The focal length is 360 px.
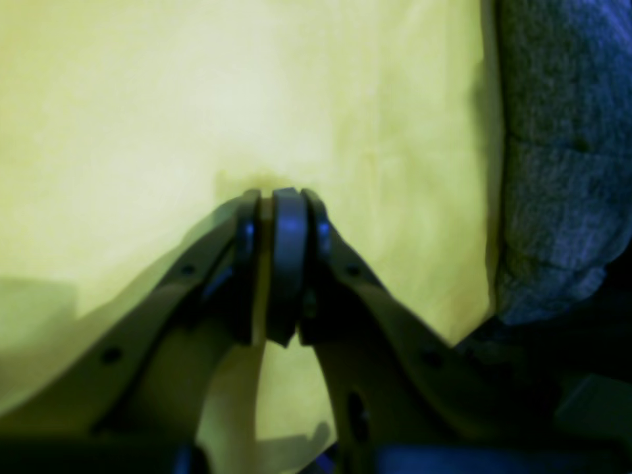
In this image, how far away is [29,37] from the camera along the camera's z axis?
0.08 metres

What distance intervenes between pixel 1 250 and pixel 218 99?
70mm

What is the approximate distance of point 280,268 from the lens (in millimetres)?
92

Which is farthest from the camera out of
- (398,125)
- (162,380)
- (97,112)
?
(398,125)

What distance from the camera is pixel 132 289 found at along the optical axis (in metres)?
0.10

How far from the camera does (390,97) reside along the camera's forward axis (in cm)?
14.2

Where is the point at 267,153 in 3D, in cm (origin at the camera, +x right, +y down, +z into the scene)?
(-1.6, -2.8, 11.8)

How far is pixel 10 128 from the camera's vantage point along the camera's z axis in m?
0.08

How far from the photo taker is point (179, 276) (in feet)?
0.27

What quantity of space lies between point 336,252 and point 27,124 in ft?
0.27

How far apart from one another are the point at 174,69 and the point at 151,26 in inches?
0.45

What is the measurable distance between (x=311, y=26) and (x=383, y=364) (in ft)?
0.35

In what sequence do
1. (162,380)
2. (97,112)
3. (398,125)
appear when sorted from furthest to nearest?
(398,125) → (97,112) → (162,380)

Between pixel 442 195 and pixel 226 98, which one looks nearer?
pixel 226 98

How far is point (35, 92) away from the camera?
79 millimetres

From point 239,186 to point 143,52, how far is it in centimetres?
4.5

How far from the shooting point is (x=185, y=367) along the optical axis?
0.240ft

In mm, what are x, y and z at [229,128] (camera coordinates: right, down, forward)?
(-27, -34, 109)

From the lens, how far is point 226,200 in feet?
0.37

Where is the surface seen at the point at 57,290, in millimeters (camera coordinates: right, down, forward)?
(-70, 14, 89)

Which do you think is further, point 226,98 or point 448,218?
point 448,218

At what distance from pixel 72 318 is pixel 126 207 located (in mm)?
34

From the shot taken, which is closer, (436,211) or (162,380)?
(162,380)
